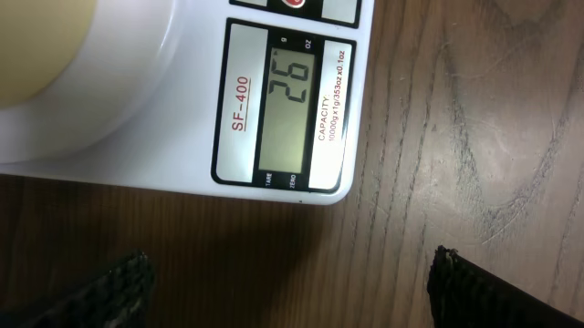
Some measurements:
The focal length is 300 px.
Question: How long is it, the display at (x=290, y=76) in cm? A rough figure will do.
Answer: around 5 cm

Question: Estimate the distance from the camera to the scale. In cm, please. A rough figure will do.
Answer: around 12 cm

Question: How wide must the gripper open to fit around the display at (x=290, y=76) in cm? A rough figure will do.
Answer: around 2 cm

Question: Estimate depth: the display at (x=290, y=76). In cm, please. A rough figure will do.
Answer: around 13 cm

